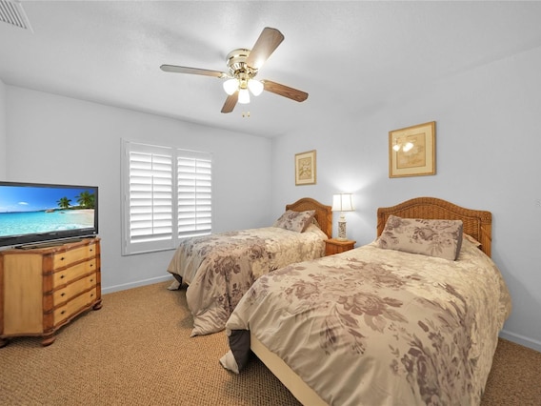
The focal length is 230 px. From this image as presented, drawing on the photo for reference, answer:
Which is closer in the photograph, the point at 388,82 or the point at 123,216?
the point at 388,82

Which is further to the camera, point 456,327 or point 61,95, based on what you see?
point 61,95

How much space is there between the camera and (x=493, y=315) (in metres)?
1.64

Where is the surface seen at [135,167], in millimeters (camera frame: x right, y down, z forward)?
(-1892, -499, 3098)

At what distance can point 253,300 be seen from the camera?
150cm

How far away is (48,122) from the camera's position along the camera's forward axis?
101 inches

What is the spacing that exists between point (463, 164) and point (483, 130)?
0.34 meters

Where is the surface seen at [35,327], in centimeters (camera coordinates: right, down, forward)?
(-197, 104, 183)

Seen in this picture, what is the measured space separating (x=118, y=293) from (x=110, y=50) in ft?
9.09

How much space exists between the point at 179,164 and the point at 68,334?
2349mm

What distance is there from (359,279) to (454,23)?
1.92m

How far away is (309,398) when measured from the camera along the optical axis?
116cm

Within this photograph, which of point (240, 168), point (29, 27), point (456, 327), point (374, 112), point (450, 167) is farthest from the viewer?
point (240, 168)

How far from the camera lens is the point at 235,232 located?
336 cm

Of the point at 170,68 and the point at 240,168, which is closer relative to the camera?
the point at 170,68

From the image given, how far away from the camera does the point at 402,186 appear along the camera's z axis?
2.76 meters

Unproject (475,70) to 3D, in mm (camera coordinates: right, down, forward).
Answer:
(1961, -1273, 2211)

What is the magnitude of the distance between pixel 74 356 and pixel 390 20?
3.44 meters

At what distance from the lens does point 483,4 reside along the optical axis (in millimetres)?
1492

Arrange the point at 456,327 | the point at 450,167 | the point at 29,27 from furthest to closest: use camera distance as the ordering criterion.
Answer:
the point at 450,167 → the point at 29,27 → the point at 456,327

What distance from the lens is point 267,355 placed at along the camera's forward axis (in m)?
1.44

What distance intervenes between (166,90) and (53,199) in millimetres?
1610

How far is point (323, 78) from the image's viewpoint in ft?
7.63
